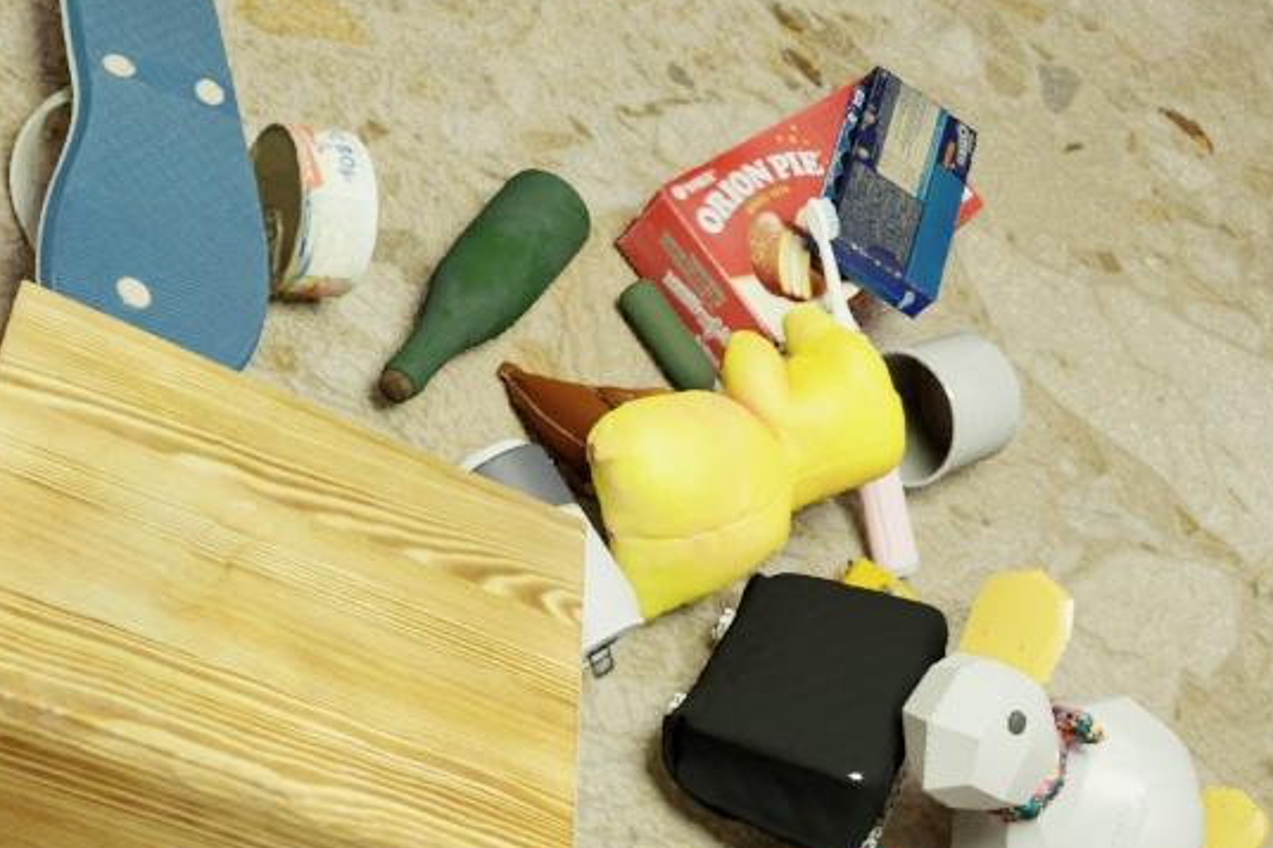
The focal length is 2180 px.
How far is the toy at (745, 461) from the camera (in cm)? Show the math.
Edges: (607, 538), (886, 365)
True size ≈ 17.6 cm
Size in pixels = √((886 - 607)² + (538 - 365)²) = 328 px
Depth = focal length × true size / size in pixels = 2180 × 17.6 / 328 = 117.0 cm
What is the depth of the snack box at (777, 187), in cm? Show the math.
Edges: (668, 299), (975, 133)
True size ≈ 21.3 cm
Size in pixels = √((975 - 668)² + (299 - 133)²) = 349 px
Depth = focal length × true size / size in pixels = 2180 × 21.3 / 349 = 133.0 cm
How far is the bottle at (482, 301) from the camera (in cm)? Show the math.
Edges: (569, 184), (381, 400)
True size ≈ 15.4 cm
Size in pixels = √((569 - 381)² + (400 - 184)²) = 286 px
Depth = focal length × true size / size in pixels = 2180 × 15.4 / 286 = 117.4 cm
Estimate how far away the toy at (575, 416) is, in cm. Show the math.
Edges: (502, 363), (669, 389)
True size ≈ 9.3 cm
Size in pixels = √((669 - 502)² + (389 - 363)²) = 169 px
Depth = focal length × true size / size in pixels = 2180 × 9.3 / 169 = 120.0 cm
